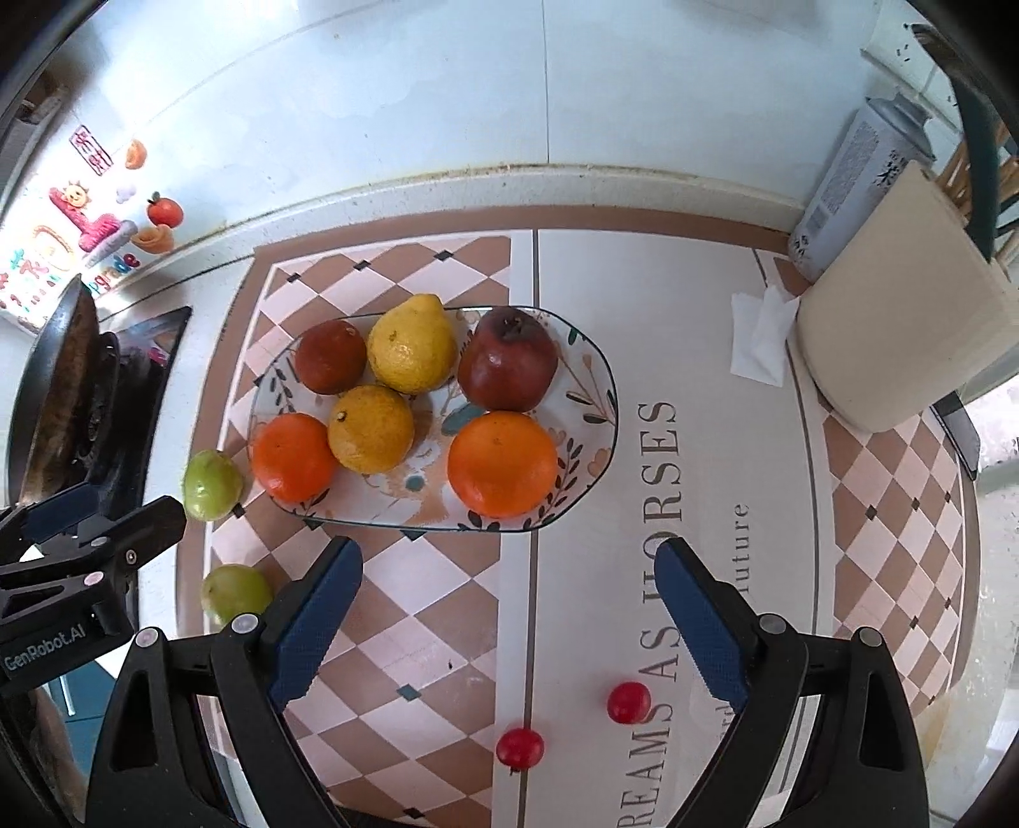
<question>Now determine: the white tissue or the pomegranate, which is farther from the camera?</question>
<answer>the white tissue</answer>
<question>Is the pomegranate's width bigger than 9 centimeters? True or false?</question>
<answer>false</answer>
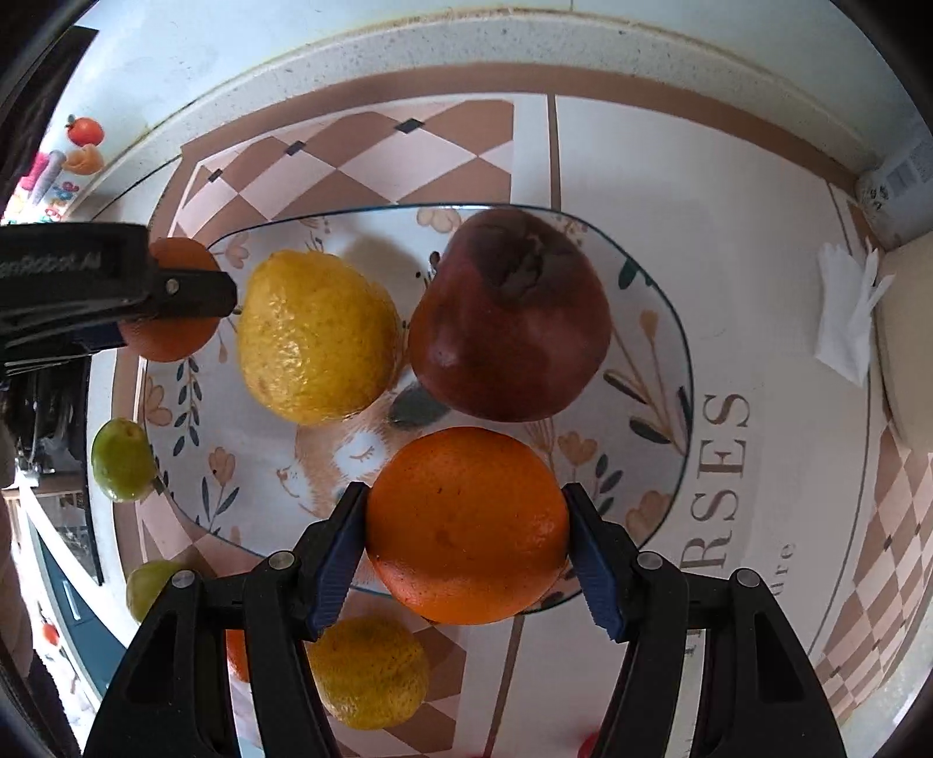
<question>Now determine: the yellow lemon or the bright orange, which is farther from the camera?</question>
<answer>the yellow lemon</answer>
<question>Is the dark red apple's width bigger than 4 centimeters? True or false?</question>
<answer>true</answer>
